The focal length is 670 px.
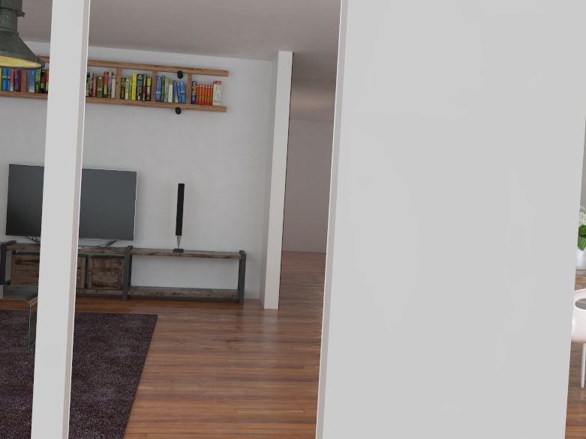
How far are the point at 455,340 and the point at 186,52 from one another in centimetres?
527

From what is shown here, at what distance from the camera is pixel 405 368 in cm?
208

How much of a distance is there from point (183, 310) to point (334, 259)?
4.34 metres

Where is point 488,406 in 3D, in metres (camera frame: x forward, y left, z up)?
(2.13, -0.62, -0.59)

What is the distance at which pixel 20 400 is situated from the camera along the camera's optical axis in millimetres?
3395

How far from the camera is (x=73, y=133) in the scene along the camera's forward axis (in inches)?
74.8

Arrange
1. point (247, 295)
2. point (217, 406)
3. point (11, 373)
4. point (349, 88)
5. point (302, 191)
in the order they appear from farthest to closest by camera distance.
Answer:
point (302, 191), point (247, 295), point (11, 373), point (217, 406), point (349, 88)

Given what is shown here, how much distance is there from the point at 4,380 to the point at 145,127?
3580mm

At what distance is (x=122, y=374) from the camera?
3.95 m

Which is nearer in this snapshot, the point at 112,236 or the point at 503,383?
the point at 503,383

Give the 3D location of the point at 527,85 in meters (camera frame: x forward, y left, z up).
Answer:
(2.09, -0.73, 0.42)

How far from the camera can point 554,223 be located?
6.99ft

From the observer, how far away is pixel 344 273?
2.04 m

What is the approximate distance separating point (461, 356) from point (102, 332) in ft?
11.5

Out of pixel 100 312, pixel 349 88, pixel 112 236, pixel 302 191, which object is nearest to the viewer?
pixel 349 88

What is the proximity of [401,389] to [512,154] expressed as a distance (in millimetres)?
814

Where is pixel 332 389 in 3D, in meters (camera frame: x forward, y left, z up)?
(2.05, -0.12, -0.52)

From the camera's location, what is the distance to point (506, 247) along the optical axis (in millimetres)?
2111

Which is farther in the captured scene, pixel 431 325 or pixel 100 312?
pixel 100 312

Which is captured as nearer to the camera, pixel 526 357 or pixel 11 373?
pixel 526 357

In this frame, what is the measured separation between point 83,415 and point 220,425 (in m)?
0.67

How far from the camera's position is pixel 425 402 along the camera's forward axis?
2.10 metres

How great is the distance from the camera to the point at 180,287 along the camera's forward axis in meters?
6.91
